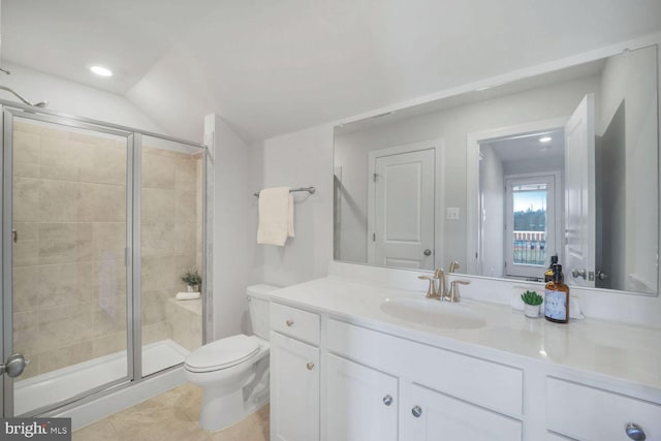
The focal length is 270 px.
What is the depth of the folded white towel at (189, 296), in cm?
244.5
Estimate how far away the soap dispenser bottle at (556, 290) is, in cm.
101.5
